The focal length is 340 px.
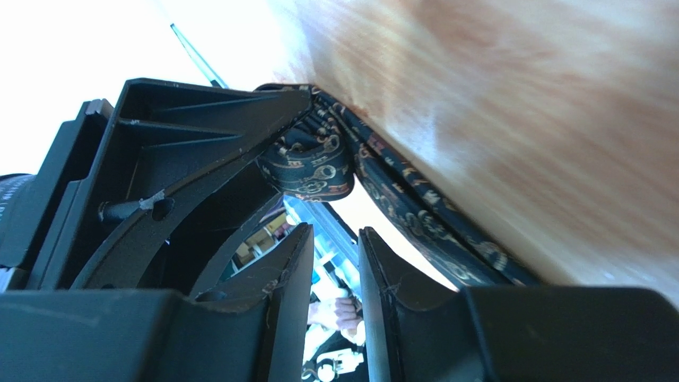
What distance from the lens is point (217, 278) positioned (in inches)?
6.77

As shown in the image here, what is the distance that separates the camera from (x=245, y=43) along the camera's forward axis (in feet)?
0.77

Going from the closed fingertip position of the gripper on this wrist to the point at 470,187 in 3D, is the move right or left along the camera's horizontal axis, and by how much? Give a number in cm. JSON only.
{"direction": "right", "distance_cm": 4.0}

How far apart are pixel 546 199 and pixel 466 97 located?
0.095ft

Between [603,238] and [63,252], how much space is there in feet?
0.47

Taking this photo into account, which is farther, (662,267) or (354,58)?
(354,58)

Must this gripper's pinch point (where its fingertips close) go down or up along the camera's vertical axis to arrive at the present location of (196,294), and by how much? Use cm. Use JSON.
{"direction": "down", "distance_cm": 3.1}

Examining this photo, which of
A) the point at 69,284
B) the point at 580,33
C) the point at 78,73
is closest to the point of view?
the point at 580,33

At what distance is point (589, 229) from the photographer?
7.0 cm

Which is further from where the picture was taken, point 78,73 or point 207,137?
point 78,73

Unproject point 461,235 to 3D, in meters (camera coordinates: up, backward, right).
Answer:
(-0.015, -0.115, 0.042)

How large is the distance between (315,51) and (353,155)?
1.80 inches

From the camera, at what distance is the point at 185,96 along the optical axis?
0.15 meters

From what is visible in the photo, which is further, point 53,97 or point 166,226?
point 53,97

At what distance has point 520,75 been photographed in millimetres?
61

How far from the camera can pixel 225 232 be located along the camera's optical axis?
0.17 meters

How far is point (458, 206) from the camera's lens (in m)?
0.11

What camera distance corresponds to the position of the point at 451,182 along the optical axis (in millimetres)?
108

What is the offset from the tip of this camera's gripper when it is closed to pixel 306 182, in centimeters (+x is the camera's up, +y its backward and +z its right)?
(2.1, -0.3, -1.2)

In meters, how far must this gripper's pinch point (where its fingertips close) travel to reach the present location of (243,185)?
0.06

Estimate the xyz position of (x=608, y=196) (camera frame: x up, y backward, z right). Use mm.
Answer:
(-1, -61, 49)

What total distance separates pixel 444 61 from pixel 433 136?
0.03 m

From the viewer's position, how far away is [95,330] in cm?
3.2

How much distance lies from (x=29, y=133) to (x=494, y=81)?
925 mm

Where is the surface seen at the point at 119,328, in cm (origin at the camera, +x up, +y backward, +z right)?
(-1.3, -3.2, -2.0)

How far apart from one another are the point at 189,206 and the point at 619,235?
0.429ft

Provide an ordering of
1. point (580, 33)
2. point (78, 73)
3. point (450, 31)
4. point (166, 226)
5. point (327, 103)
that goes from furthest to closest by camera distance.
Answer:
point (78, 73)
point (327, 103)
point (166, 226)
point (450, 31)
point (580, 33)
